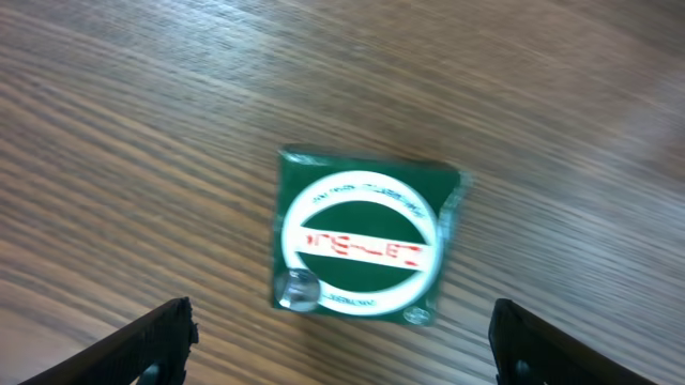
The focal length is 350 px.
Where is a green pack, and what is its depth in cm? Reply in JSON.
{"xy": [365, 225], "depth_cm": 13.3}
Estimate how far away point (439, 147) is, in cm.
14.1
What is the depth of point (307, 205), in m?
0.14
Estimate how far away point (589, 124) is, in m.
0.14
